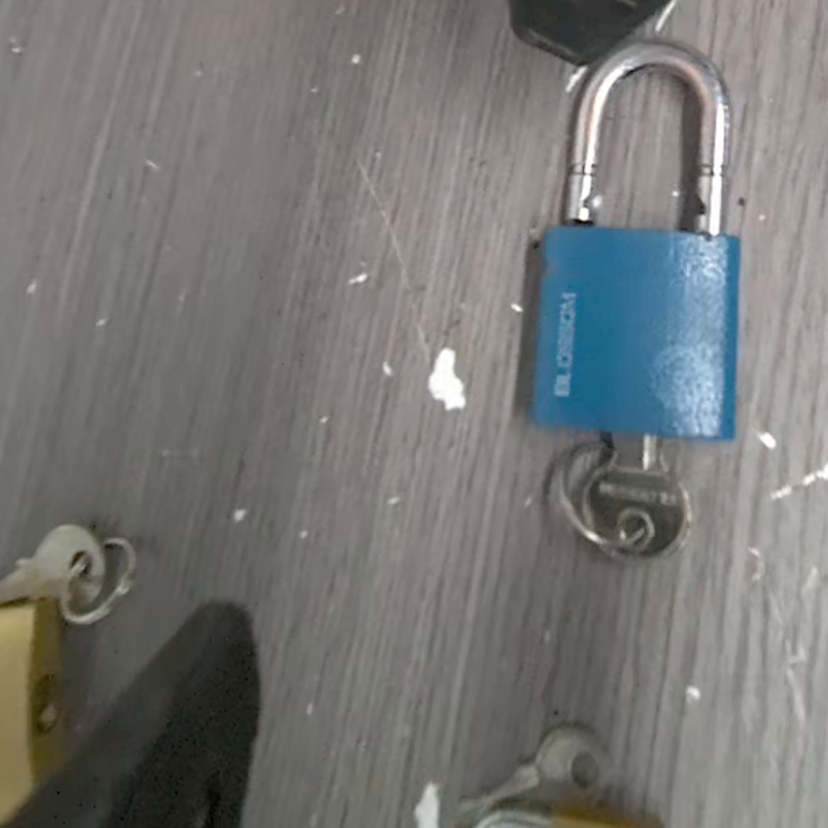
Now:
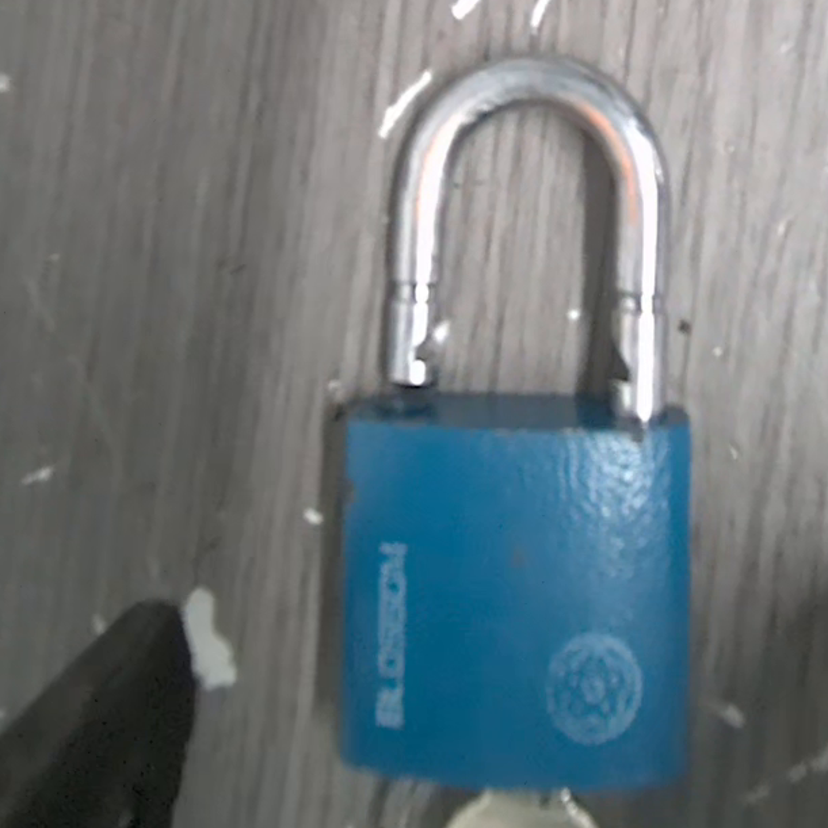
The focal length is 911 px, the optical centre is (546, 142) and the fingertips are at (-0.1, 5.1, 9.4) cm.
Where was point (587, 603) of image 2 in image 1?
[678, 328]
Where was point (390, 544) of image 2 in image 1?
[567, 293]
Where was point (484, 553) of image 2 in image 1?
[620, 298]
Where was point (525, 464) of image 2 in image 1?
[645, 249]
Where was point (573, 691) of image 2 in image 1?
[667, 378]
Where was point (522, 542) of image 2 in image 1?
[642, 292]
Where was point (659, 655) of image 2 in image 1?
[719, 362]
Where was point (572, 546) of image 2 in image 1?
[670, 296]
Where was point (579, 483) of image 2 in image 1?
[675, 260]
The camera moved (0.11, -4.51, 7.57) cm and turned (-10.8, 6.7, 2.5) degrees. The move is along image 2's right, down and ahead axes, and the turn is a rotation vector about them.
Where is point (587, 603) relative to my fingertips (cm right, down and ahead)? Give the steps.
Same point in image 1: (678, 328)
Lens distortion: small
With the camera's turn undone = (678, 328) rotated by (10.8, -6.7, -2.5) degrees = (573, 149)
Parallax in y = 149 - 603 = -454 px
Pixels from centre = 149 - 142 = 7 px
Depth = (focal length * move down - pixels from centre * move ahead) / parallax = (911 * (-4.51) - 7 * 7.57) / (-454) = (-4108.61 - 52.99) / (-454) = -4161.6 / (-454) = 9.2 cm
Right of the camera ≈ 0.4 cm
Down from the camera ≈ 4.3 cm
From the fingertips = (right, down, depth) - fingertips = (0.4, 4.3, 9.2) - (-0.1, 5.1, 9.4) = (0.5, -0.8, -0.2) cm
Between the fingers? yes
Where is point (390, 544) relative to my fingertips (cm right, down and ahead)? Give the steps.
Same point in image 1: (567, 293)
Lens distortion: small
With the camera's turn undone = (567, 293) rotated by (10.8, -6.7, -2.5) degrees = (463, 121)
Parallax in y = 121 - 544 = -423 px
Pixels from centre = 121 - 142 = -21 px
Depth = (focal length * move down - pixels from centre * move ahead) / parallax = (911 * (-4.51) - (-21) * 7.57) / (-423) = (-4108.61 - (-158.97)) / (-423) = -3949.64 / (-423) = 9.3 cm
Right of the camera ≈ -1.6 cm
Down from the camera ≈ 3.9 cm
From the fingertips = (right, down, depth) - fingertips = (-1.6, 3.9, 9.3) - (-0.1, 5.1, 9.4) = (-1.5, -1.2, -0.1) cm
Between the fingers? maybe
